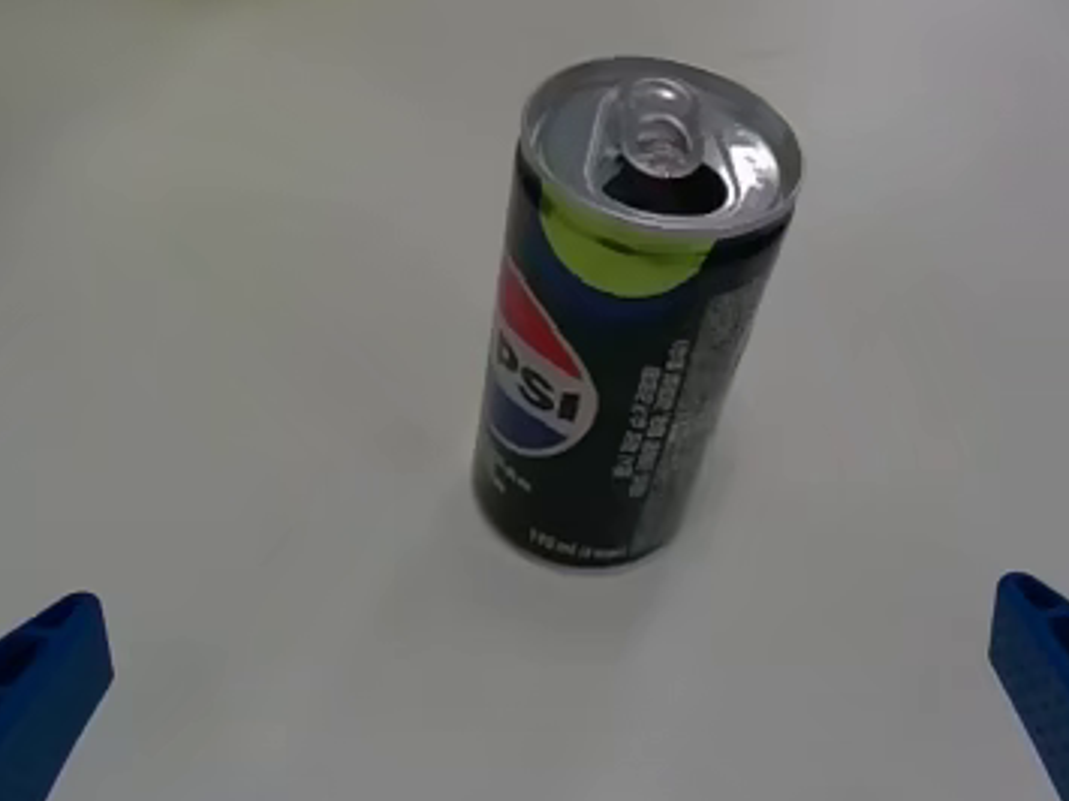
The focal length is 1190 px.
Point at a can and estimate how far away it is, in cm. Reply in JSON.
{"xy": [639, 236], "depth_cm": 19.9}
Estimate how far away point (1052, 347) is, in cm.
34.3
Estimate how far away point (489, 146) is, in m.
0.377
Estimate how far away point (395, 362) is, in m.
0.306
